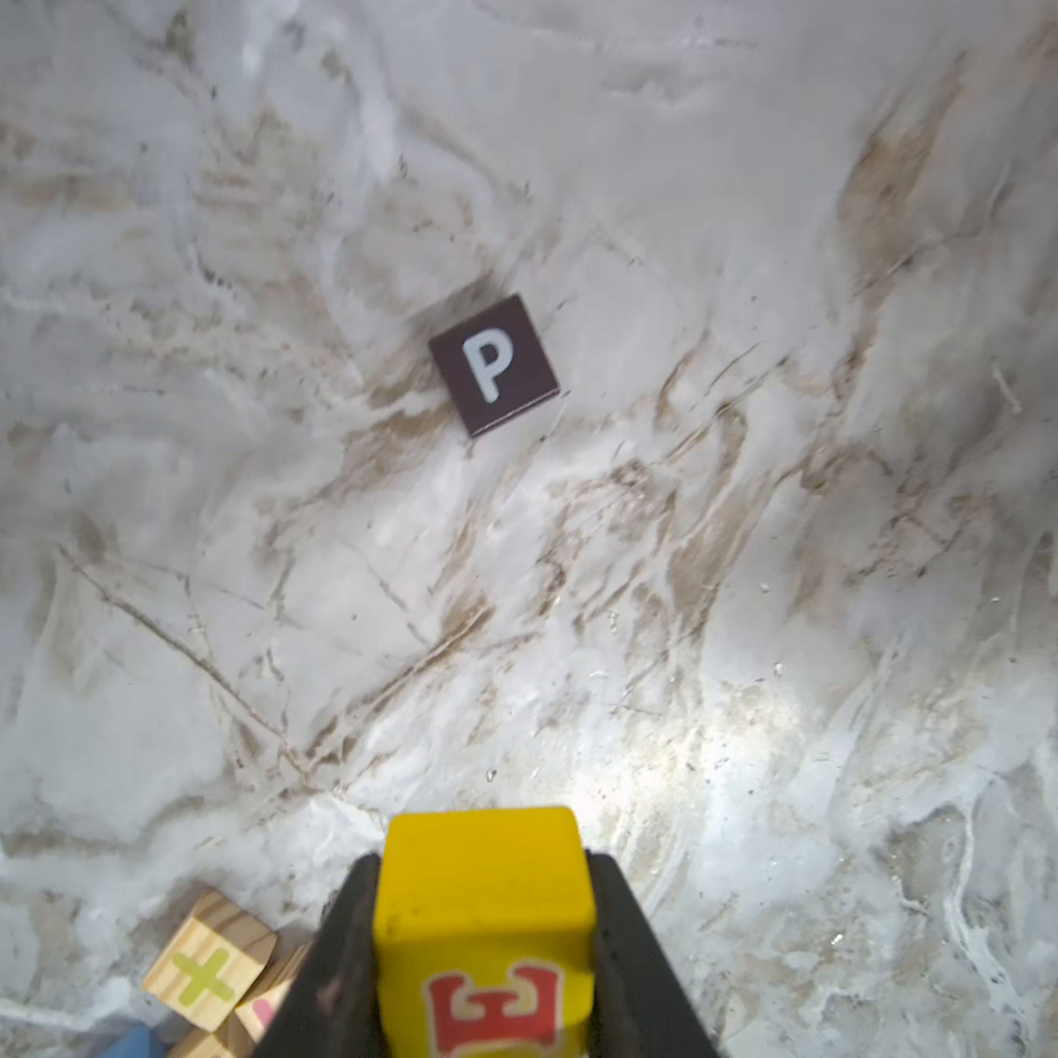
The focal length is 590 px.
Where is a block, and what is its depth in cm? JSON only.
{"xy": [483, 894], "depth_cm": 8.0}
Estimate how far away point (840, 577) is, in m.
0.198
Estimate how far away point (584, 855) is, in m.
0.086
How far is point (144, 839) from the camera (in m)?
0.201
